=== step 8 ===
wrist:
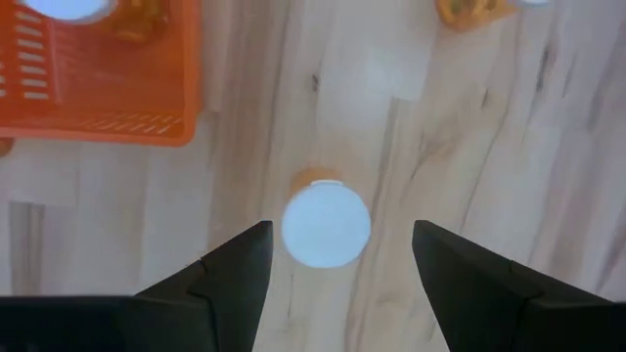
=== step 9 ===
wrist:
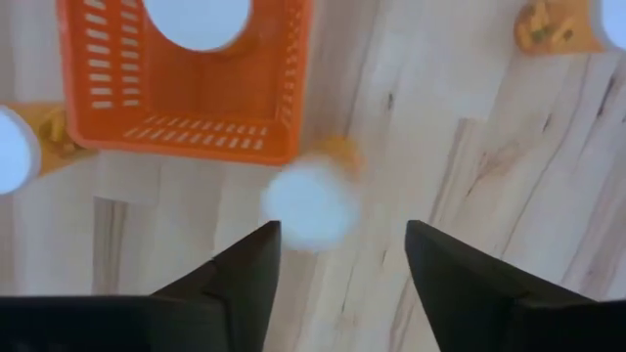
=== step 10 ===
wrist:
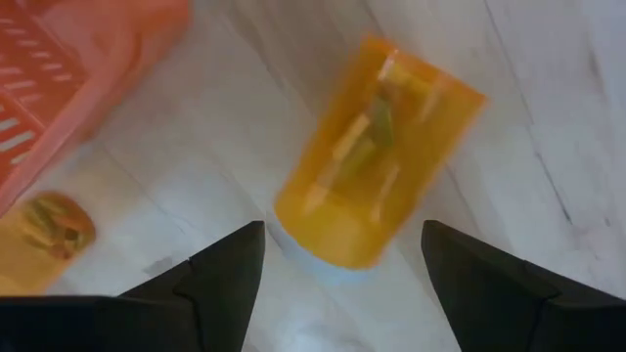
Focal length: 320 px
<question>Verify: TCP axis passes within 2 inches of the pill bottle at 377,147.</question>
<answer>Yes</answer>
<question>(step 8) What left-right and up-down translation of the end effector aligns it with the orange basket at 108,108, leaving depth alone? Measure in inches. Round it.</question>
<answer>6 inches to the left / 1 inch up</answer>
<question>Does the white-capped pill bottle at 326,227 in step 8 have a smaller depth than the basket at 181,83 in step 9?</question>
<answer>Yes</answer>
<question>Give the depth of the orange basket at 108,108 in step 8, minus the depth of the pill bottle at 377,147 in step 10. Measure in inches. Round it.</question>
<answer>3 inches</answer>
